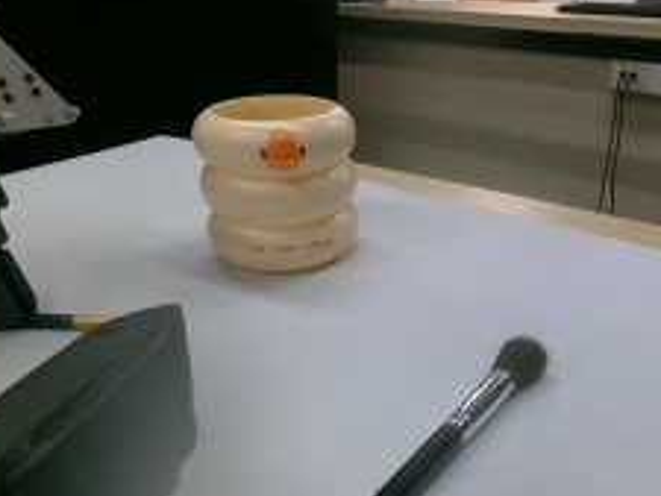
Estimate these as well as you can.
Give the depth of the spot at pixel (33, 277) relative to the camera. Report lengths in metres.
0.443 m
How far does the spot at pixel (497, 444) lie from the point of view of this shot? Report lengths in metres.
0.259 m
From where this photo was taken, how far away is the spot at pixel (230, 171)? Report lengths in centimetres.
40.3 cm
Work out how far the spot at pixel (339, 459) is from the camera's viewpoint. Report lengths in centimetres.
26.2 cm
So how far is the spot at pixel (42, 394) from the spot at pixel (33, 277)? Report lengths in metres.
0.405 m
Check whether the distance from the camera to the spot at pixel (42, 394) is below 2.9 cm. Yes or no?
No
